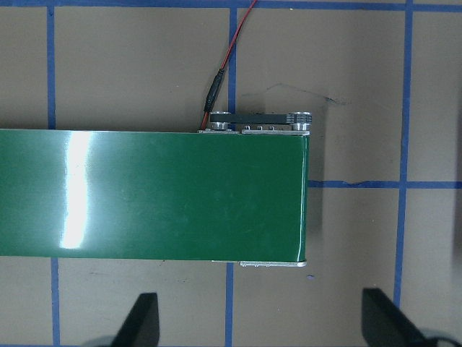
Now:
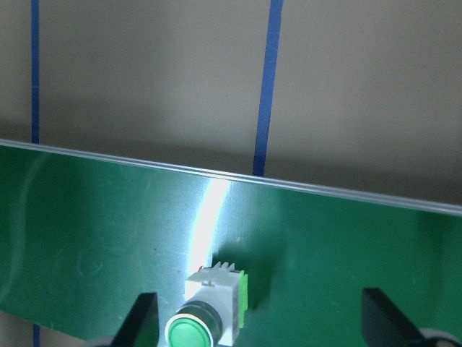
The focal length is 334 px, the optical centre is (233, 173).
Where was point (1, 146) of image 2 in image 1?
out of view
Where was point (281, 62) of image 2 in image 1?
[57, 67]
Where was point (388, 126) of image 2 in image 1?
[122, 100]
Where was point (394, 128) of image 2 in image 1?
[126, 101]
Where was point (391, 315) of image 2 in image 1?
on the gripper
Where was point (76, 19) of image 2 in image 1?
out of view
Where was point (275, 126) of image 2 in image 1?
[59, 106]
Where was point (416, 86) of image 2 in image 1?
[133, 78]
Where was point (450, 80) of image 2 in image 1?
[148, 74]
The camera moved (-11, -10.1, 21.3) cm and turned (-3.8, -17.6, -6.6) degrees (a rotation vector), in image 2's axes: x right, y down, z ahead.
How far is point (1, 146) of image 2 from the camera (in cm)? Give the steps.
Match in image 1: out of view, so can't triangulate
Depth by eye ≈ 27.4 cm
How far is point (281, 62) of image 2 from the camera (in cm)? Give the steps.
Match in image 1: (57, 67)
Lens distortion: small
With the camera's turn undone = (57, 67) rotated by (3.8, 17.6, 6.6) degrees = (183, 41)
Shift in x = 183 - 281 = -98 px
Pixels from centre = 183 - 233 = -50 px
Depth = (focal length × move right - pixels from centre × move ahead) / shift = (334 × (-11) - (-50) × 21.3) / (-98) = (-3674 - (-1065)) / (-98) = -2609 / (-98) = 26.6 cm
